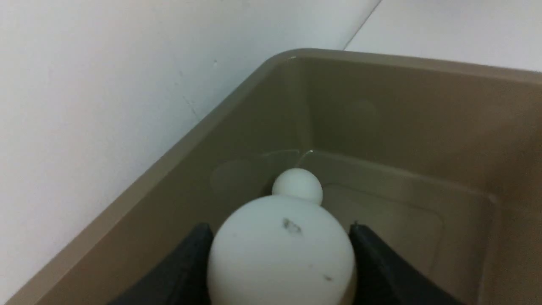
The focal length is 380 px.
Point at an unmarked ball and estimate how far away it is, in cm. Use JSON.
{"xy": [281, 255], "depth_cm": 9.5}
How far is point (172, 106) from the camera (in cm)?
24.0
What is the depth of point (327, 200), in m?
0.33
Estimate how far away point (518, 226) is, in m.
0.28
